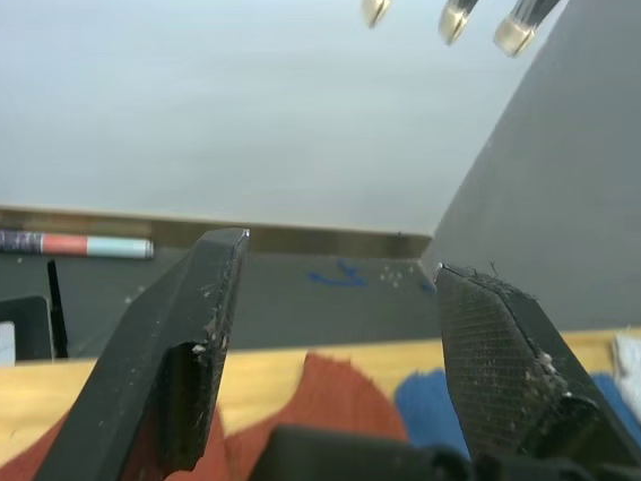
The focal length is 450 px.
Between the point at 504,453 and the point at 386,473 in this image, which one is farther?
the point at 504,453

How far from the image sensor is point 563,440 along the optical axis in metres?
0.064

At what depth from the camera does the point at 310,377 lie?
0.866 ft

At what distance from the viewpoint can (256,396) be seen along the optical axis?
26.1 cm

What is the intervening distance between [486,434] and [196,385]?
4.9 cm

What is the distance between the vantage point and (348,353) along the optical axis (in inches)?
11.26

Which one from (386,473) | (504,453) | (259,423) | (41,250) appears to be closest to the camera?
(386,473)

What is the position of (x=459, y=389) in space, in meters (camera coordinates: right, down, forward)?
(0.027, 0.029, 0.088)

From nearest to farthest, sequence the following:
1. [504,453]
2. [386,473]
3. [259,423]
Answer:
1. [386,473]
2. [504,453]
3. [259,423]

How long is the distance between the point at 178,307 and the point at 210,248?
0.017m

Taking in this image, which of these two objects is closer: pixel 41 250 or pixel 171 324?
pixel 171 324

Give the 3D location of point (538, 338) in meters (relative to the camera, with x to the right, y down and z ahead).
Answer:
(0.034, 0.016, 0.070)

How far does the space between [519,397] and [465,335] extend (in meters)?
0.019

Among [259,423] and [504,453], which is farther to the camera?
[259,423]

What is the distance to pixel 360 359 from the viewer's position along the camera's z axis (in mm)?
283

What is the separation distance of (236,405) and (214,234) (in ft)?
0.640

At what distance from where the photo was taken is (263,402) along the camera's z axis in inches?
10.18

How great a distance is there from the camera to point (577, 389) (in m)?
0.063

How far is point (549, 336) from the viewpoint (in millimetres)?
71

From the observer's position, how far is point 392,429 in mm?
239

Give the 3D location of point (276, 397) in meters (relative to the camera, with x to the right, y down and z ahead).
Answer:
(-0.026, 0.092, 0.262)

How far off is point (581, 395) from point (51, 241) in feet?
3.731
